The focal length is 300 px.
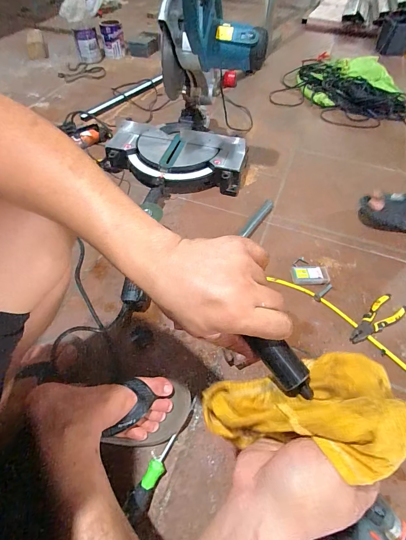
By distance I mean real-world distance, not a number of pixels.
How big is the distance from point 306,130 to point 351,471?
1.281 meters

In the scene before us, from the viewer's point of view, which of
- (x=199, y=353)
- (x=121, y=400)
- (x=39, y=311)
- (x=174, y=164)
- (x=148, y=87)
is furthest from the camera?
(x=148, y=87)

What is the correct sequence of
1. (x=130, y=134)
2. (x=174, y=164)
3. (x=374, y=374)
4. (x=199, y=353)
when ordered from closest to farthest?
(x=374, y=374) < (x=199, y=353) < (x=174, y=164) < (x=130, y=134)

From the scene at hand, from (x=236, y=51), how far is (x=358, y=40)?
1825 mm

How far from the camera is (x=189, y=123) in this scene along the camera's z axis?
1071 millimetres

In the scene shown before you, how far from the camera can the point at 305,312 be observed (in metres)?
0.742

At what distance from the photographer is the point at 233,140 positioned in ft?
3.236

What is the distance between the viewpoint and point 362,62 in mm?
1566

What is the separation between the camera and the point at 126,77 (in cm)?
167.5

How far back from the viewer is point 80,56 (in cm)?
159.4

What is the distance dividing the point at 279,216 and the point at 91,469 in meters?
0.770

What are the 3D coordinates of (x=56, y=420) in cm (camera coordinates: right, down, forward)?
(-21.8, 22.2, 45.1)

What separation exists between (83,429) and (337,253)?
74.2 cm

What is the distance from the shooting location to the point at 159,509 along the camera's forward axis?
518 mm

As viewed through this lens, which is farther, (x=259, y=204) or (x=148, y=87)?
(x=148, y=87)

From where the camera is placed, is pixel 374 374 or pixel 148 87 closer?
pixel 374 374

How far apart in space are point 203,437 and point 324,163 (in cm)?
97.8

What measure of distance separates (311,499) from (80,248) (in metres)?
0.741

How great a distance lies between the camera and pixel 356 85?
1382 mm

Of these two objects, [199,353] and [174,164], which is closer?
[199,353]

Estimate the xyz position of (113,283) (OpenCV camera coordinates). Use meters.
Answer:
(-0.234, 0.034, 0.773)

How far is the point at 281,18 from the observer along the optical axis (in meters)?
2.022

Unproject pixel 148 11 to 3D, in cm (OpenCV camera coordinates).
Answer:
(-39.6, -188.1, 204.1)
